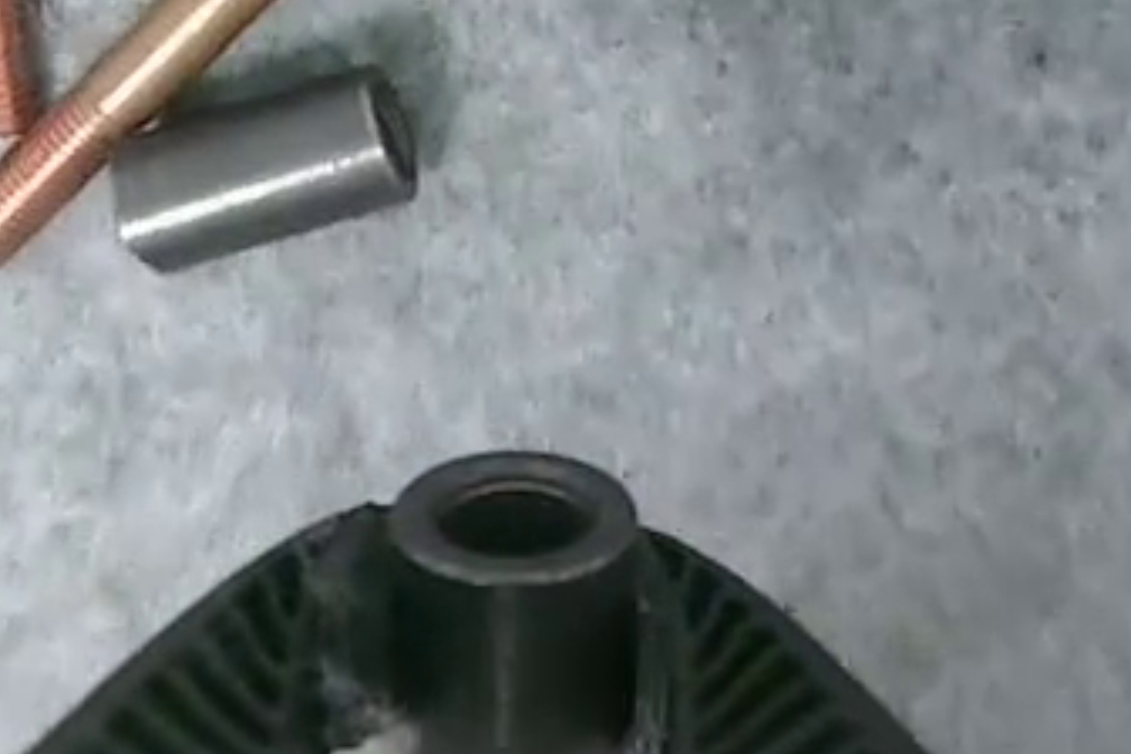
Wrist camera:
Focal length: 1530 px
Which of the loose sleeve at x=270, y=169 or the upright sleeve at x=509, y=701 sits with a smaller gap to the image's lower border?
Answer:
the upright sleeve
If the loose sleeve at x=270, y=169 were pushed sideways toward the image's nearest edge, would it go left or right?
Answer:
left
If the items were numbered upward starting from the bottom of the picture, which of the loose sleeve at x=270, y=169 or the upright sleeve at x=509, y=701 gets the larger number?
Answer:
the loose sleeve
In Hebrew reading order, which of the upright sleeve at x=509, y=701 or the loose sleeve at x=270, y=169 would be read last?
Answer:
the loose sleeve
